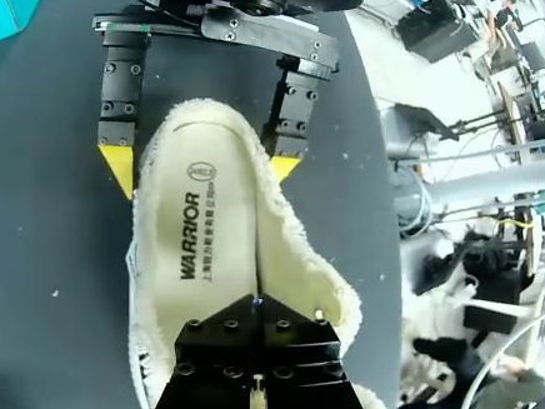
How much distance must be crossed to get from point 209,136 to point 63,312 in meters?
0.159

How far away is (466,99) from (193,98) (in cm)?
307.2

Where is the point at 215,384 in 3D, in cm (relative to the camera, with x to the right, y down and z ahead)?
(-1.5, 5.0, 6.0)

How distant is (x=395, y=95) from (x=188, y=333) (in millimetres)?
1787

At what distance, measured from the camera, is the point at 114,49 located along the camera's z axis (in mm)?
94

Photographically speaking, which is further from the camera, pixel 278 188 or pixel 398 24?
pixel 398 24

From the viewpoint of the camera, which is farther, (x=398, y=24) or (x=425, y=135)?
(x=398, y=24)

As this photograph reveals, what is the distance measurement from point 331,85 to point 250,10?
195mm

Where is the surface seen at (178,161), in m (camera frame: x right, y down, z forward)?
(-0.055, -0.025, 0.146)

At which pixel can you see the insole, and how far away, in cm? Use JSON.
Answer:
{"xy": [213, 223], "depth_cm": 15.1}

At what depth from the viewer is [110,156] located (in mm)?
118

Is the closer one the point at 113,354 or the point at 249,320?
the point at 249,320

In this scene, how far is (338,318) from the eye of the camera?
0.328 ft

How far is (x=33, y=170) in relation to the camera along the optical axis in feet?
0.424

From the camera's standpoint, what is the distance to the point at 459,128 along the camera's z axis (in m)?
1.056

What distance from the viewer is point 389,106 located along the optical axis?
0.926m

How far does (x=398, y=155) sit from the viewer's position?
0.937 meters

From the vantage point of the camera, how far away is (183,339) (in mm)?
71
